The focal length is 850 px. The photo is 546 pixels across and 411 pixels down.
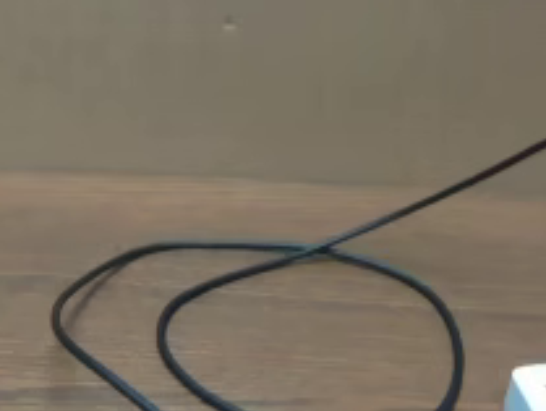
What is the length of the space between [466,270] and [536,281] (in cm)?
4.0

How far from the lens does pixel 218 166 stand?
0.629m

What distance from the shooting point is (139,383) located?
0.404 meters

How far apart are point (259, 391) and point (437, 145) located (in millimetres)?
288

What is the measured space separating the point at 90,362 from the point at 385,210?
26.7cm

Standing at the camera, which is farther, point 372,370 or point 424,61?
point 424,61

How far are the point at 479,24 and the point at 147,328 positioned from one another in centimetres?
31.5

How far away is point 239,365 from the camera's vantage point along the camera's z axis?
1.392 ft

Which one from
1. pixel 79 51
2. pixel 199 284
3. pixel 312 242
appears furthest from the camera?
pixel 79 51

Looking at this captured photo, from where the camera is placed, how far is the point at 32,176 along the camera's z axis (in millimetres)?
609

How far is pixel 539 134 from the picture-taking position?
0.635 meters

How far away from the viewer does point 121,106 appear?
60.6 centimetres

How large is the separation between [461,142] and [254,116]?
14.8cm

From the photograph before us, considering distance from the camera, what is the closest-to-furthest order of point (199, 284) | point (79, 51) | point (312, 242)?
1. point (199, 284)
2. point (312, 242)
3. point (79, 51)

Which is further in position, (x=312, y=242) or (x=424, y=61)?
(x=424, y=61)

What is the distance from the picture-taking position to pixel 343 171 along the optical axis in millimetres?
636

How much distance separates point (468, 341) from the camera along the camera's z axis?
0.463m

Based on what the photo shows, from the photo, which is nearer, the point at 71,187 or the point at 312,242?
the point at 312,242

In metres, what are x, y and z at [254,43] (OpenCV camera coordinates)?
(-0.015, -0.112, 0.594)

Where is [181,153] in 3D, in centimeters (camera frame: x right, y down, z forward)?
(-6.9, -3.8, 62.2)

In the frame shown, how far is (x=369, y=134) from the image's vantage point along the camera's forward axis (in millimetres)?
626

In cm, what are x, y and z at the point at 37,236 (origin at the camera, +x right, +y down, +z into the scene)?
(-15.0, 2.0, 52.6)

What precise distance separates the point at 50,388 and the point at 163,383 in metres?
0.054
